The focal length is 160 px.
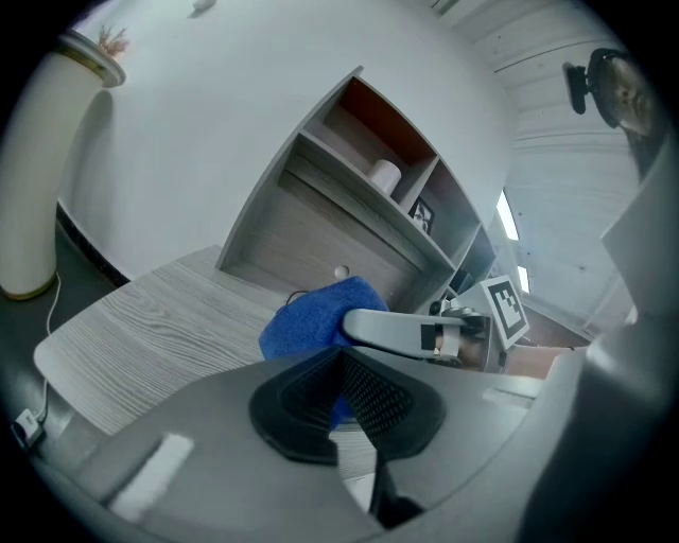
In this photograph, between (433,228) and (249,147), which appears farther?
(433,228)

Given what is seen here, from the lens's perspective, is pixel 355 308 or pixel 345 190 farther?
pixel 345 190

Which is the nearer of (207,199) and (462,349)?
(462,349)

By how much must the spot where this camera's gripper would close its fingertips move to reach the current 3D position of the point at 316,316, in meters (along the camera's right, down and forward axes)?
(-0.027, -0.013, 0.021)

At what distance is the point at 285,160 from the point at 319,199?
148mm

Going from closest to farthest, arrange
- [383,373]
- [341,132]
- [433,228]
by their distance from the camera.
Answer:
[383,373]
[341,132]
[433,228]

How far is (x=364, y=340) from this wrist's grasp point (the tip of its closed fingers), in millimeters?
13

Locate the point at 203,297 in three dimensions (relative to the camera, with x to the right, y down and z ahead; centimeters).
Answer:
(-21.5, 4.6, 20.7)

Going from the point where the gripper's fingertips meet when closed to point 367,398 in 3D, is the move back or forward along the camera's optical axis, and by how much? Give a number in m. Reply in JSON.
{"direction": "back", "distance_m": 0.034}

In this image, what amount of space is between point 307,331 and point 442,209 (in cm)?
69.1

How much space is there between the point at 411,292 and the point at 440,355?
564 millimetres

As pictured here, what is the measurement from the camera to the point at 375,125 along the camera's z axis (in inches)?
14.77

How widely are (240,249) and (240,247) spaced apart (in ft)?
0.052

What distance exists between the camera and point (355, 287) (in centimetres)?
16.4

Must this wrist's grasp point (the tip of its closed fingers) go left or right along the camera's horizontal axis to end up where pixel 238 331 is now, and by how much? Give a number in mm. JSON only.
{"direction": "left", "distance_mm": 153}

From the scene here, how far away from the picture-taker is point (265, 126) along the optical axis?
0.340m

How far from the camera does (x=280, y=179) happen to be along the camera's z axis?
39.3 cm

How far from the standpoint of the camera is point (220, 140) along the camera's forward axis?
0.320 meters

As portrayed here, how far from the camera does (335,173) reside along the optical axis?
37.5cm

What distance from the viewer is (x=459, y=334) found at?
0.370 ft

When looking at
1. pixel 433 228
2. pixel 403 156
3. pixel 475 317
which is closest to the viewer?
pixel 475 317

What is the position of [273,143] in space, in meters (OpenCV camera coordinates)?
(-0.184, -0.351, 0.361)

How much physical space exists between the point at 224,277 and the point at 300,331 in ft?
0.879

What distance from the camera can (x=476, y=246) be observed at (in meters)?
0.622

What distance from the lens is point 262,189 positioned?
29.8 cm

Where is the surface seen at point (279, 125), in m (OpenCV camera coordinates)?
(-0.169, -0.408, 0.349)

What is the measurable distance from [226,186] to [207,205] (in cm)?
7.9
